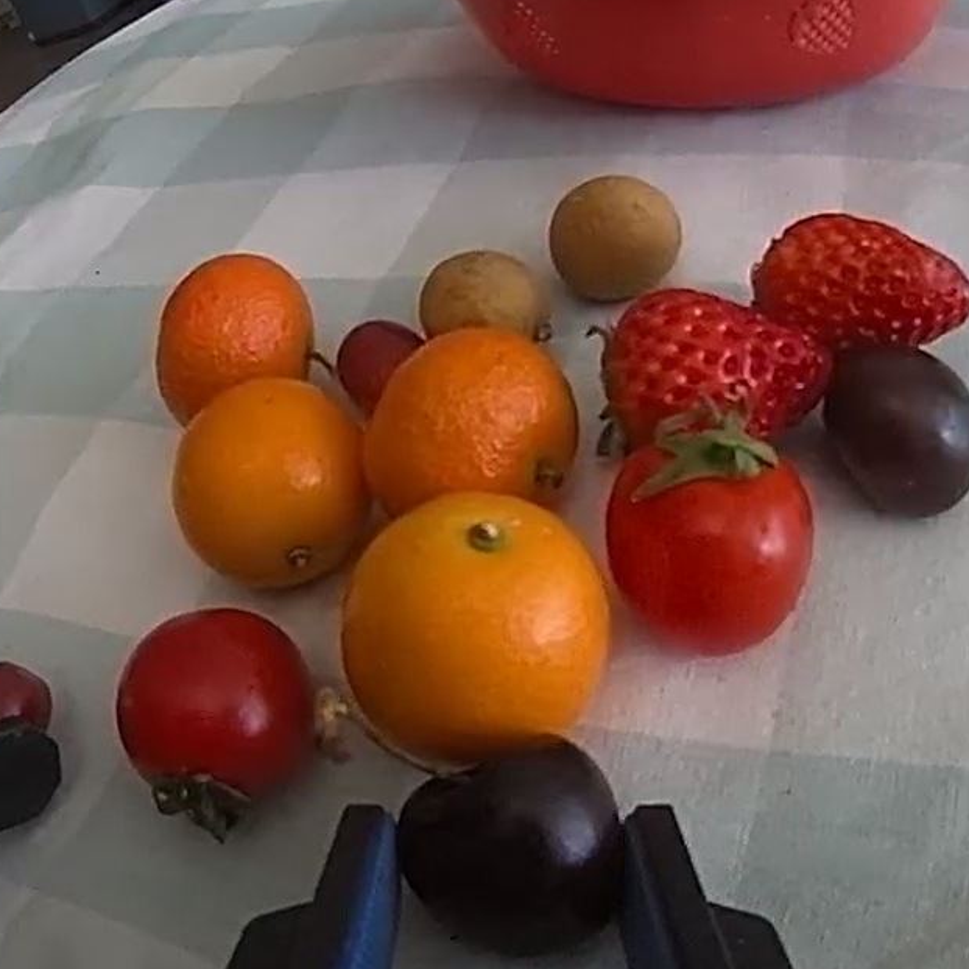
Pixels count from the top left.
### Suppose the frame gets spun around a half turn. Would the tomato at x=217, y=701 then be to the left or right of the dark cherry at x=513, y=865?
Right

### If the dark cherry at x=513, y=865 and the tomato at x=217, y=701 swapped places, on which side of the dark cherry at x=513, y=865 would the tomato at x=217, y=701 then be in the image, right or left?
Right

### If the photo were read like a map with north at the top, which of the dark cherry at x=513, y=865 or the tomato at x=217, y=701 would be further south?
The dark cherry

